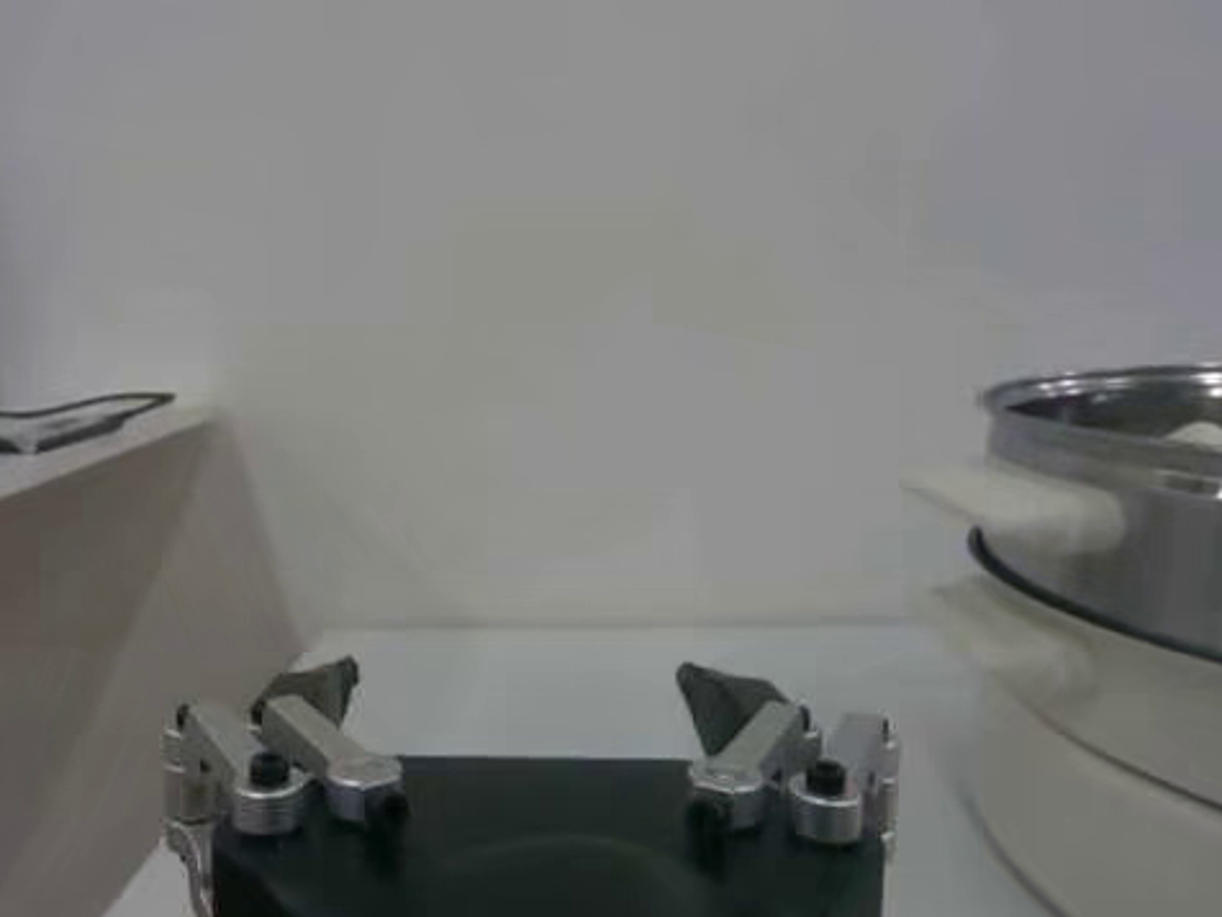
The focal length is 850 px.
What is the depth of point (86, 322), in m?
0.718
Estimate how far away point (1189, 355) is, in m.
0.615
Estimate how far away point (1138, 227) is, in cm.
60.6
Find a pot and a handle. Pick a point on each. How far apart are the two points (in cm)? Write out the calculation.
Pot: at (1135, 499), depth ~ 31.3 cm
Handle: at (1056, 515), depth ~ 32.3 cm
Gap in the image plane ~ 2.4 cm
Depth gap = 32.3 - 31.3 = 1.0 cm
Distance = sqrt(gap in the image plane**2 + depth gap**2) = sqrt(2.4**2 + 1.0**2) = 2.6 cm
